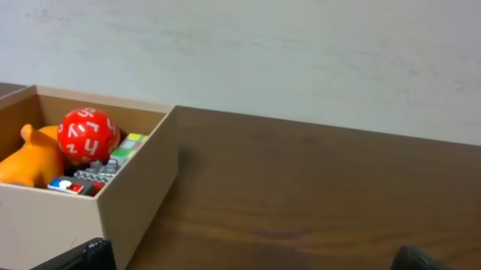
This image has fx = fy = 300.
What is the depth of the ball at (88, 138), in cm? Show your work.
True span ≈ 5.9 cm
Edge pixels: (88, 108), (88, 162)
Span in pixels = 162 - 108 = 54 px
Distance from the camera = focal length × true span / span in pixels = 300 × 5.9 / 54 = 32.8 cm
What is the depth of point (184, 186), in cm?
39.5
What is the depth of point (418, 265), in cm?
8.0
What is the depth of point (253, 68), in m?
0.569
